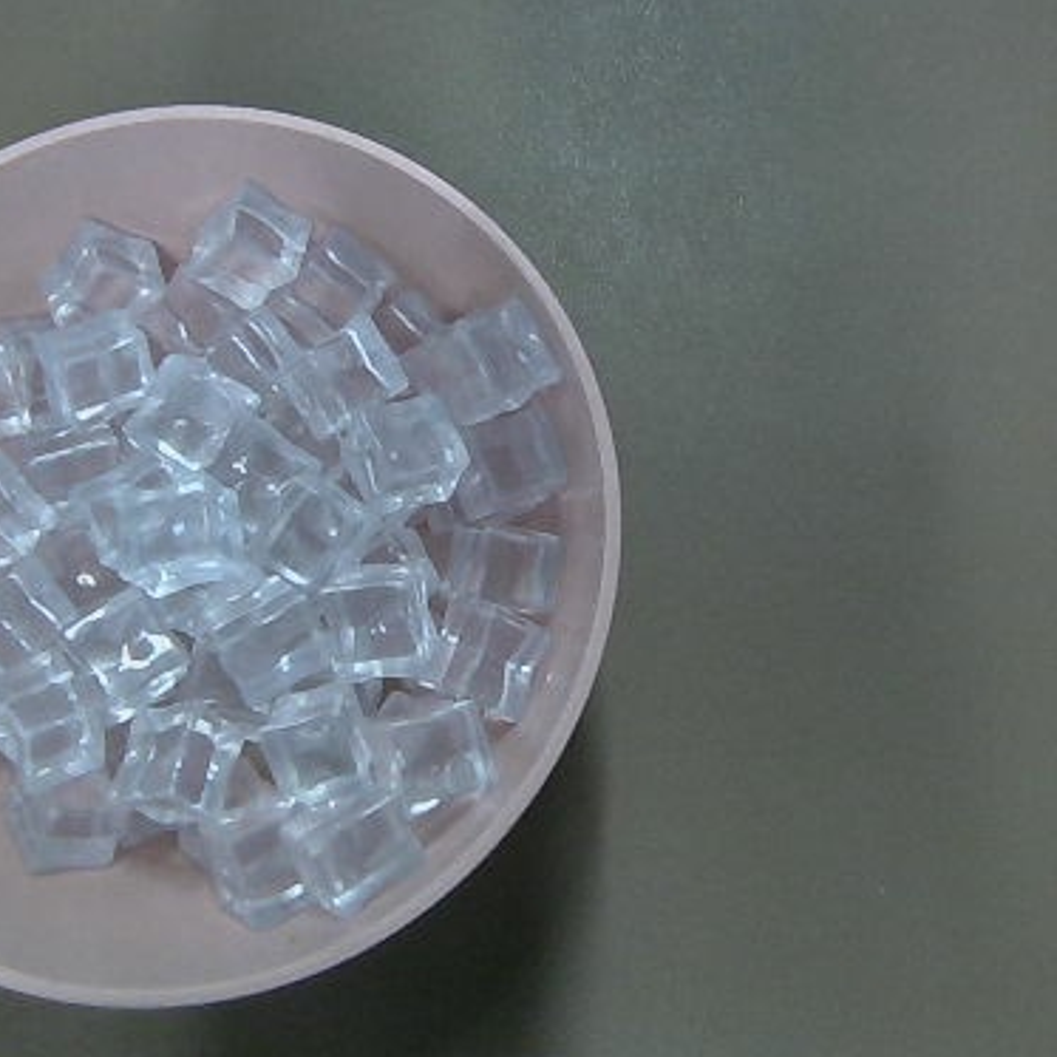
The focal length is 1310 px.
<question>Which way, left or right, is the wrong direction to pan the camera to centre the ice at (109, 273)?</question>
<answer>right</answer>
<question>If someone accidentally deleted half the image and the ice vanished, which half went, right or left?</question>
<answer>left</answer>
